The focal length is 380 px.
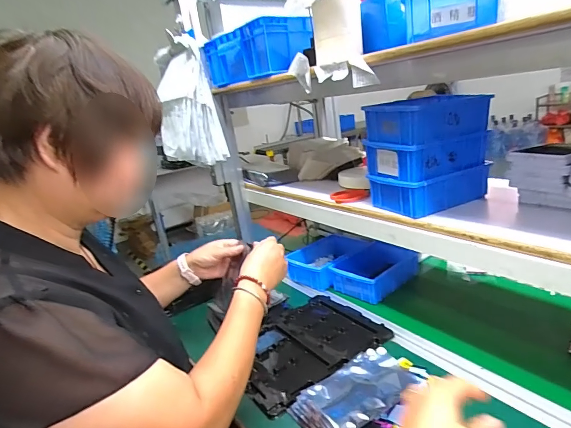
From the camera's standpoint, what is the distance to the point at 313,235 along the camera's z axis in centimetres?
128.7

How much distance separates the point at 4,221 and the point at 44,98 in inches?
6.26

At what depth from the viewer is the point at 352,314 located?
76.6 centimetres

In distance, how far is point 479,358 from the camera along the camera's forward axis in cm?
62.3

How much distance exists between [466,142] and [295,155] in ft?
1.711

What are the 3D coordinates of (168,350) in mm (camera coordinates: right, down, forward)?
(-170, 200, 559)

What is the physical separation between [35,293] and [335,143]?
0.814 meters

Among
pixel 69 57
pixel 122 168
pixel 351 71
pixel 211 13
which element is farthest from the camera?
pixel 211 13

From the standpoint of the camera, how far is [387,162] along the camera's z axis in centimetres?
63.4

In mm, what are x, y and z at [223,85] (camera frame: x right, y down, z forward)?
(-147, -309, 912)

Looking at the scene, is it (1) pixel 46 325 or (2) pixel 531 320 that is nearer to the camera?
(1) pixel 46 325

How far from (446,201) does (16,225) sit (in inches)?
24.49

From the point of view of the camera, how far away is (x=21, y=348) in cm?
36.0

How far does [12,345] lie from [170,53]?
2.617 ft

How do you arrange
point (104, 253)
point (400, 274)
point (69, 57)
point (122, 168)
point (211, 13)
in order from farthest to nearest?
point (211, 13), point (400, 274), point (104, 253), point (122, 168), point (69, 57)

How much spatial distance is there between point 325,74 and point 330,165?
359 millimetres

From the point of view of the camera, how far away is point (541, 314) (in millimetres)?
700

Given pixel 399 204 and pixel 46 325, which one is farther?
pixel 399 204

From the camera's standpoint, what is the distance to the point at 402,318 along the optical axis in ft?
2.442

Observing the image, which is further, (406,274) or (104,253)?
(406,274)

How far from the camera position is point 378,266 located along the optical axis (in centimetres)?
89.1

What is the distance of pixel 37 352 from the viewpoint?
367 millimetres

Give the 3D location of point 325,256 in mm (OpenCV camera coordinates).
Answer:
(111, 115, 1013)
